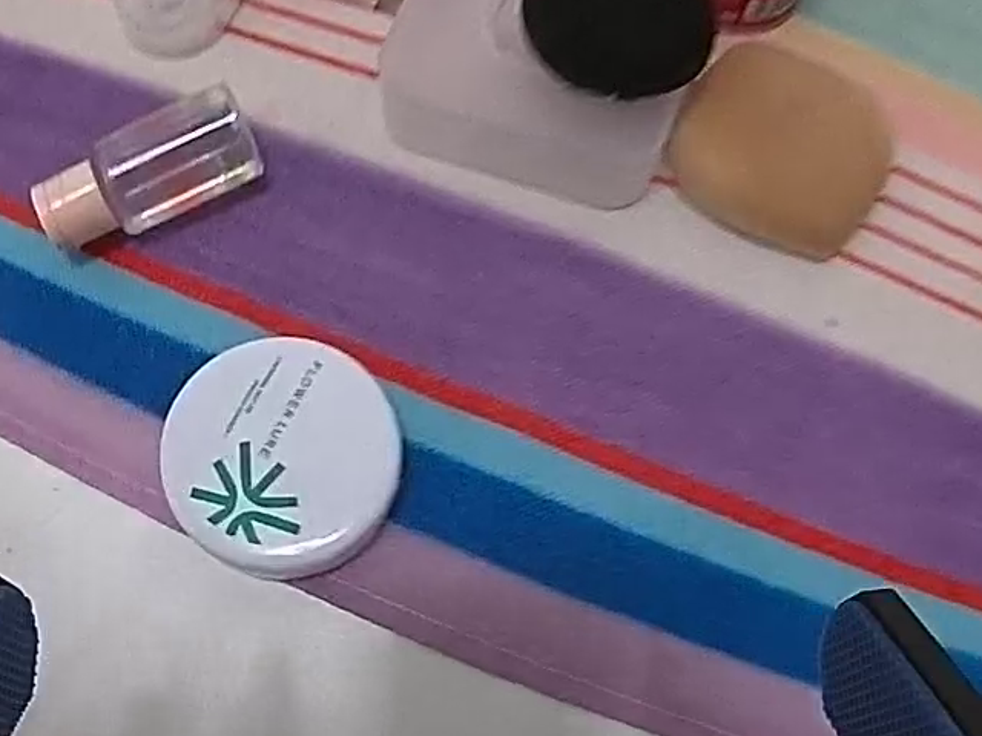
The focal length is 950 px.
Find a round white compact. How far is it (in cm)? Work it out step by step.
Position in the image: (284, 479)
Edges: (164, 420), (394, 496)
Size in pixels = sqrt((394 - 164)^2 + (496 - 420)^2) = 242 px
Real size: about 5.7 cm
Distance = focal length * real size / size in pixels = 950 * 5.7 / 242 = 22.4 cm
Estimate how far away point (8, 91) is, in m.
0.272
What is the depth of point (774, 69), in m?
0.251
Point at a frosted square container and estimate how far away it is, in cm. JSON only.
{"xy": [496, 88], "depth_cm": 23.9}
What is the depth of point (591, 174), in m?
0.241
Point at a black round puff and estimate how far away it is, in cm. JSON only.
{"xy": [616, 13], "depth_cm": 23.3}
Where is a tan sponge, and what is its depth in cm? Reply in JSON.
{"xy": [783, 151], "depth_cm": 24.1}
